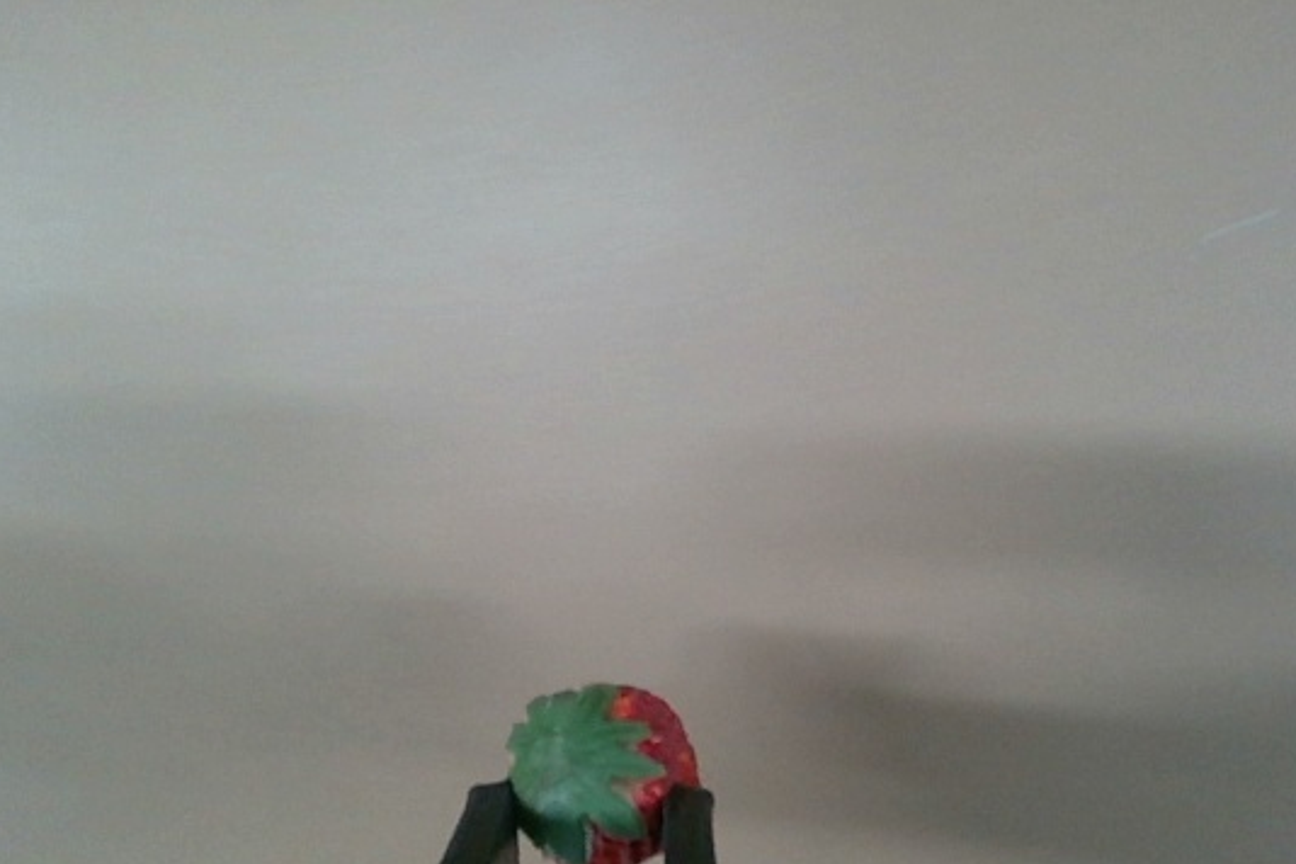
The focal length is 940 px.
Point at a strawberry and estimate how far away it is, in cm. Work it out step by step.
Position in the image: (598, 748)
Edge pixels: (517, 798), (695, 758)
Apparent span = √((695 − 517)² + (798 − 758)²) = 182 px
Physical span ≈ 3.1 cm
Distance from the camera = focal length × physical span ÷ apparent span = 940 × 3.1 ÷ 182 = 16.0 cm
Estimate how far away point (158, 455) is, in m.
0.285
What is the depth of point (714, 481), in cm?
25.2
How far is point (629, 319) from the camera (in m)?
0.249
